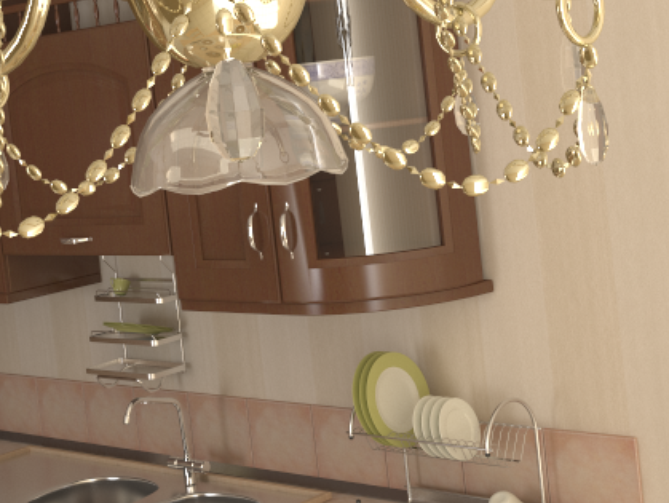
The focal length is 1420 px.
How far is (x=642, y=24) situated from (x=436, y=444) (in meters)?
0.88

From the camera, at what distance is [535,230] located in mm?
2785

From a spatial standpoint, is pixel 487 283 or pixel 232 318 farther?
pixel 232 318

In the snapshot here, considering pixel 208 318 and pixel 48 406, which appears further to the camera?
pixel 48 406

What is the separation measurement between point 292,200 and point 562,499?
0.78m

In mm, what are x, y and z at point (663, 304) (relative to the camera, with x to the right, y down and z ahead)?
(596, 93, 2639)

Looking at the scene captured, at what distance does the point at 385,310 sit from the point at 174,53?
2168 millimetres

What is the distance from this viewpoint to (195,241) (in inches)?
117

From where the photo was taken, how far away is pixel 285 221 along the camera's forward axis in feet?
9.08

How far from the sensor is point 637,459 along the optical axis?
8.93ft

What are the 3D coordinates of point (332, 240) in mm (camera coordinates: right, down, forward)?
(-4, -23, 2771)

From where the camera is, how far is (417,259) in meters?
2.76

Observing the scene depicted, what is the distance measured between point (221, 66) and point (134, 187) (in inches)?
6.7

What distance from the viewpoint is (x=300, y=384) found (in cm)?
326

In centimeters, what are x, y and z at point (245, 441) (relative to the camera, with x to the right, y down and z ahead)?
(-21, 45, 340)

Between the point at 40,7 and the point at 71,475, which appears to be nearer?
the point at 40,7

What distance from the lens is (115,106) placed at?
10.1 feet

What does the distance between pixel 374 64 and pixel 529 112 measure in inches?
12.3

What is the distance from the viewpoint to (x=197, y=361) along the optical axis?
347cm

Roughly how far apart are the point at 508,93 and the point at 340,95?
13.0 inches

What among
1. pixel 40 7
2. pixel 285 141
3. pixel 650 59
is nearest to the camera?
pixel 285 141

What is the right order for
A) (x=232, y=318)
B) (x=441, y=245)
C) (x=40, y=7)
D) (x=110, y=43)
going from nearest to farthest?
(x=40, y=7), (x=441, y=245), (x=110, y=43), (x=232, y=318)

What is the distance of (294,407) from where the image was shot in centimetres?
327
